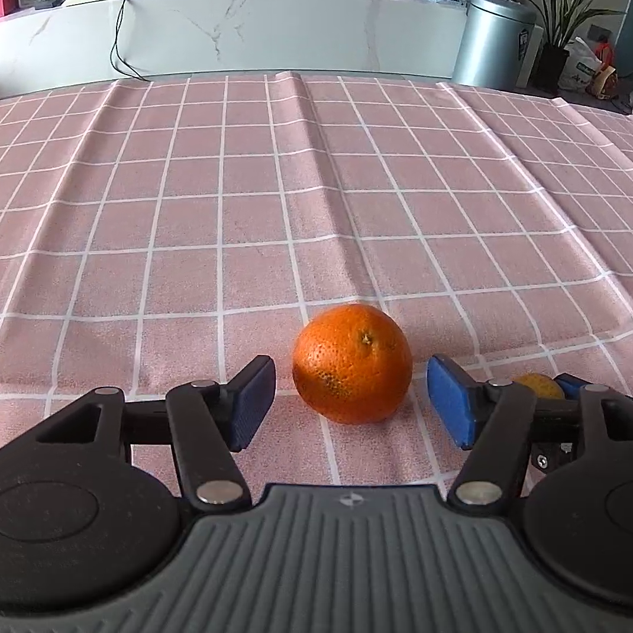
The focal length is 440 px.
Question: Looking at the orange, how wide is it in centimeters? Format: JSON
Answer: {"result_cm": 4}

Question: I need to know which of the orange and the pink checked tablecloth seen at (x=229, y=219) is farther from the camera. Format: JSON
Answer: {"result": "pink checked tablecloth"}

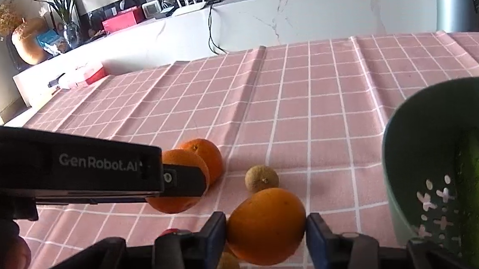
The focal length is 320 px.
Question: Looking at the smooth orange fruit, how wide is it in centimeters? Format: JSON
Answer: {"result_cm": 3}

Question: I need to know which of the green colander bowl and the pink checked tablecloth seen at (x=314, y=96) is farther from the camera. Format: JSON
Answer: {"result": "pink checked tablecloth"}

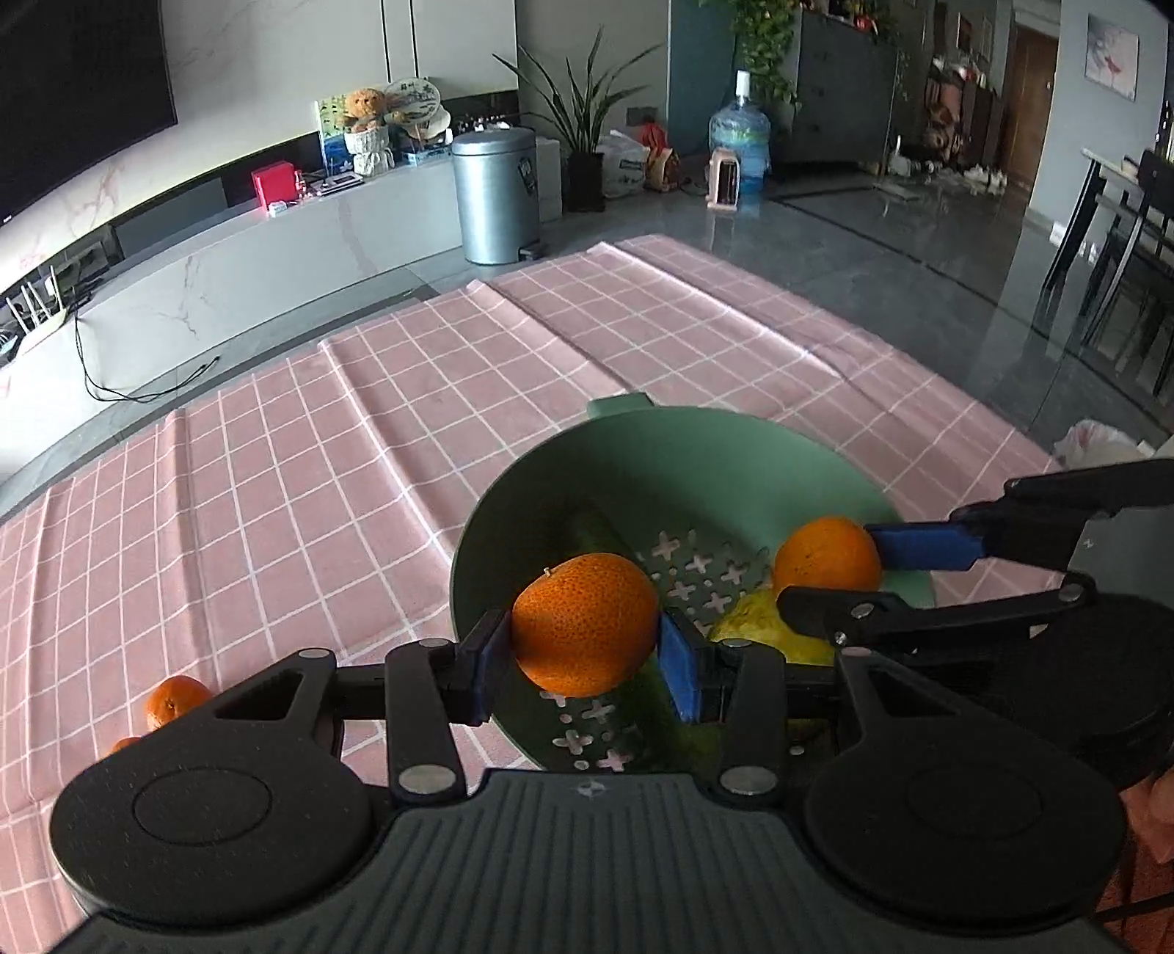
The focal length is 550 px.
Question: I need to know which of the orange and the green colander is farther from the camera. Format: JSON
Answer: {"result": "green colander"}

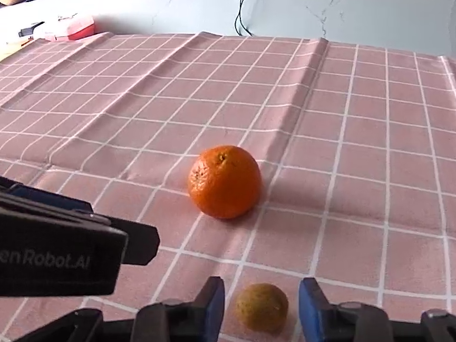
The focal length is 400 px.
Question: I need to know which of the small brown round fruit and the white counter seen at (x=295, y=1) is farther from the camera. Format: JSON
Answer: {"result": "white counter"}

